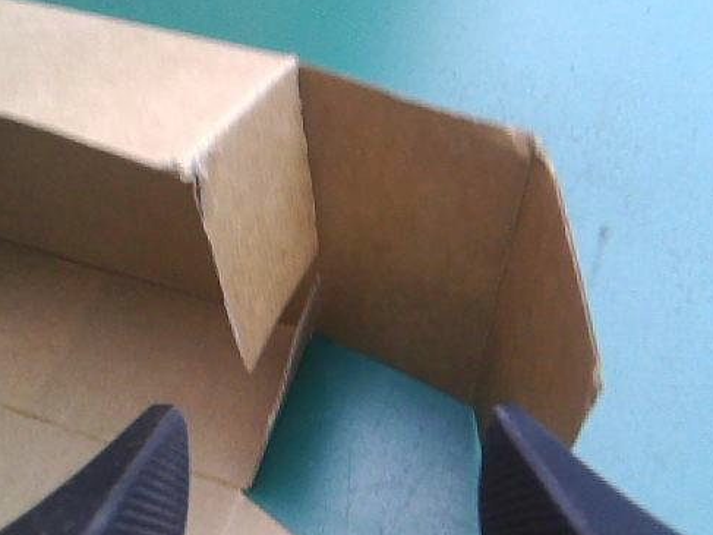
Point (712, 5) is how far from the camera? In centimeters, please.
56.4 centimeters.
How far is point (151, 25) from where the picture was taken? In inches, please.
23.0 inches.
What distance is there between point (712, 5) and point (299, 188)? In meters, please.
0.405 meters.
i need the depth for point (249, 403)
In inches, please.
15.9 inches.
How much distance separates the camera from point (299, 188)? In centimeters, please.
33.7 centimeters.
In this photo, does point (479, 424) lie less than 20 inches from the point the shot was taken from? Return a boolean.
True
